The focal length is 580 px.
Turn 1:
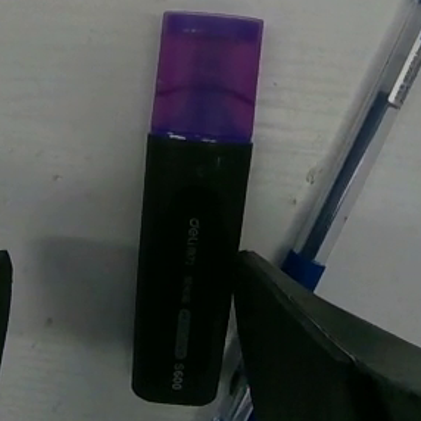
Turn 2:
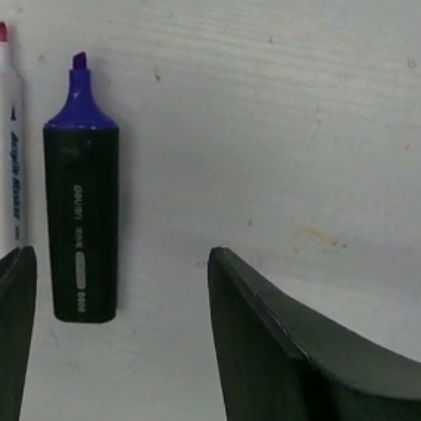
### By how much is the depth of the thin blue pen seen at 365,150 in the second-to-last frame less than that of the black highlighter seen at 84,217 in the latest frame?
4.4 cm

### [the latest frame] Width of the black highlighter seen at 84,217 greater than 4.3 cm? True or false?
false

